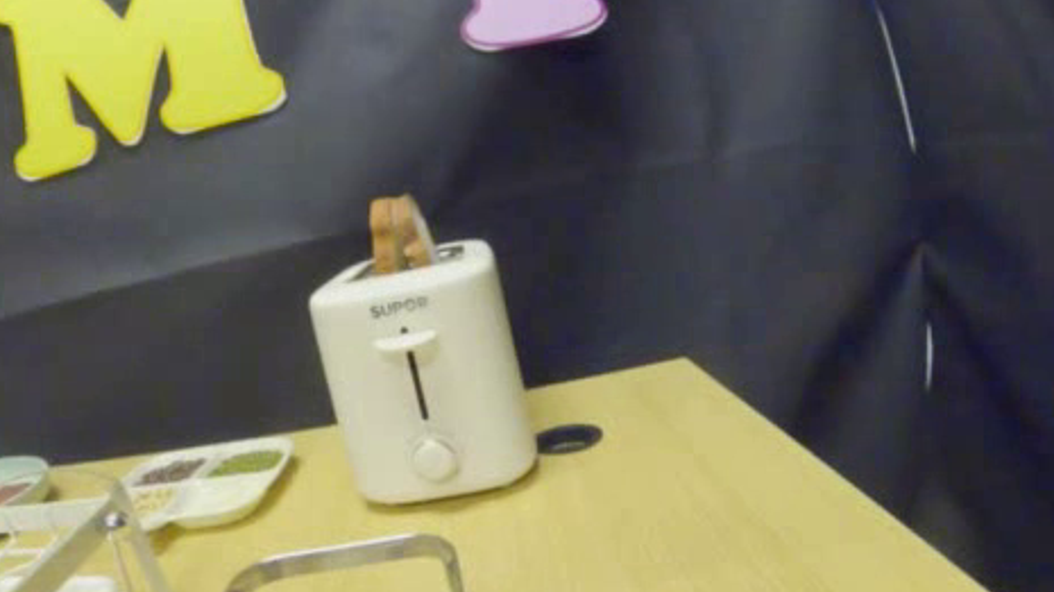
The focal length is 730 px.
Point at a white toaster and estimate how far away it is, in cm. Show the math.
Location: (413, 323)
Opposite edges: (332, 395), (516, 354)
Apparent span = √((516 - 332)² + (395 - 354)²) = 189 px
Actual span ≈ 11.4 cm
Distance = focal length × actual span / apparent span = 730 × 11.4 / 189 = 44.0 cm
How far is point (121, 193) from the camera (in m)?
0.697
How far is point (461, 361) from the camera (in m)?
0.423
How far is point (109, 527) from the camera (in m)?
0.335
